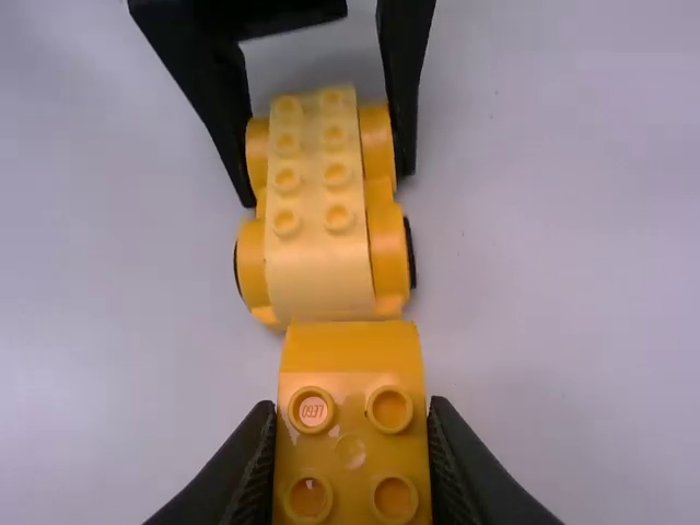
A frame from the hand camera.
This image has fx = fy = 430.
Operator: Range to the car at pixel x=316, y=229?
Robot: 13.1 centimeters
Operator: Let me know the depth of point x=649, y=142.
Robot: 17.3 centimeters
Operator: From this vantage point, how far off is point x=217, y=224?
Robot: 18.3 centimeters
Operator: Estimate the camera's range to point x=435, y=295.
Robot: 15.7 centimeters
